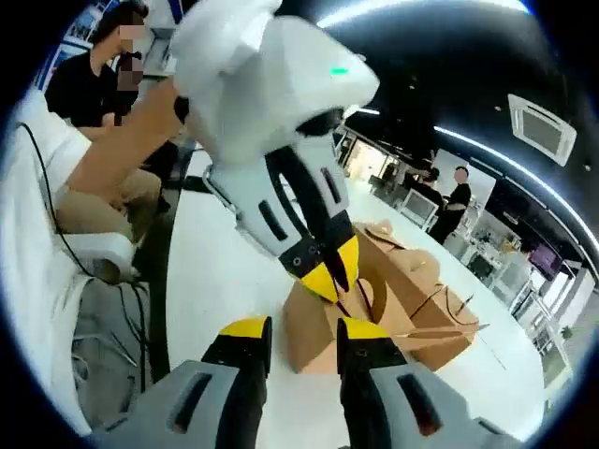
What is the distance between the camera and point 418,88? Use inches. 93.8 in.
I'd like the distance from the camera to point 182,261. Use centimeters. 21.9 cm.
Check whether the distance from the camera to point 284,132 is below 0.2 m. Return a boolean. True
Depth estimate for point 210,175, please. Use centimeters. 9.0 cm.
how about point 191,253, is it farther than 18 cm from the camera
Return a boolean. True
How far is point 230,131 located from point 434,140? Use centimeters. 568.2 cm.
